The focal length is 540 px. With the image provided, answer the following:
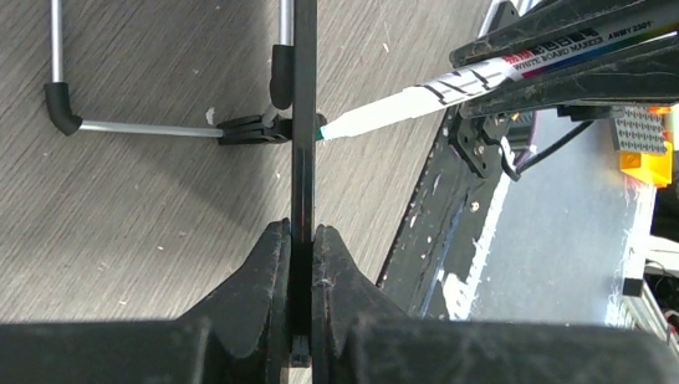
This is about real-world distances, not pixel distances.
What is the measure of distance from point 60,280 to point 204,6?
0.574 feet

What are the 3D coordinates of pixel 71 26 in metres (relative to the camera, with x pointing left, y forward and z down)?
(0.134, 0.257, -0.083)

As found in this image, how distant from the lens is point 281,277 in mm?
104

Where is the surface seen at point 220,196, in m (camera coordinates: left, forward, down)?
(0.072, 0.321, 0.003)

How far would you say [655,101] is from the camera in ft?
0.513

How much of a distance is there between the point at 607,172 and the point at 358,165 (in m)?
0.559

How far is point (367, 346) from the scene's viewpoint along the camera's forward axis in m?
0.034

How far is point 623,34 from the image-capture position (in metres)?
0.161

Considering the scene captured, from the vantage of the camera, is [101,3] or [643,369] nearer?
[643,369]

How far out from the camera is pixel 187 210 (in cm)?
30.5

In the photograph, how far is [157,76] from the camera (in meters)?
0.292

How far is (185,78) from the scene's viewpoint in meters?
0.305

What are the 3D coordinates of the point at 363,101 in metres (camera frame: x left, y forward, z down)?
(-0.018, 0.420, -0.071)

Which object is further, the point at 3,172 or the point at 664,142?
the point at 664,142

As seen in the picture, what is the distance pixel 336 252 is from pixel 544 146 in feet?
1.931

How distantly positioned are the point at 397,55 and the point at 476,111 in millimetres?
286

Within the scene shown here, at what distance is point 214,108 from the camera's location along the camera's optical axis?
1.046 ft

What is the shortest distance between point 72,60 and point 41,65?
0.016m

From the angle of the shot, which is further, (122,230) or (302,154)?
(122,230)

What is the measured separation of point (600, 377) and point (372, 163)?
0.395 metres

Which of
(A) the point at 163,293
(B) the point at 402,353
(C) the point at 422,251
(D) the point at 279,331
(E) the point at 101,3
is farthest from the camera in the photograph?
(C) the point at 422,251

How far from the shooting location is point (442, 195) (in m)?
0.495

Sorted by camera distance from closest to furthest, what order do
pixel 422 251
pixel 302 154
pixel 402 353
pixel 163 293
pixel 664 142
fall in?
pixel 402 353, pixel 302 154, pixel 163 293, pixel 422 251, pixel 664 142
